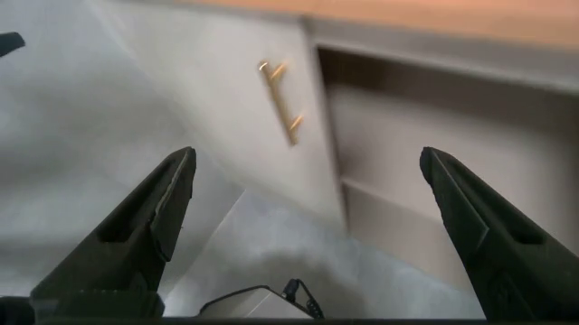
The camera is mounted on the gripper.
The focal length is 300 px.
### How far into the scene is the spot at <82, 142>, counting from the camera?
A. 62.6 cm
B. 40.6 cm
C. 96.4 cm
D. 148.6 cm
A.

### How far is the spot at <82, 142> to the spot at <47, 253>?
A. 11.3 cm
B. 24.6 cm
B.

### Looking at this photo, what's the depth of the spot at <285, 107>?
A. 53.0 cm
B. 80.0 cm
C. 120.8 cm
A.

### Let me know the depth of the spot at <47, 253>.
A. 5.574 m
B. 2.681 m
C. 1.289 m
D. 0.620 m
D.

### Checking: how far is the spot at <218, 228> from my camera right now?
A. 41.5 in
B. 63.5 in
A.

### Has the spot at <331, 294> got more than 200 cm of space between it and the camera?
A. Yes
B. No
B.

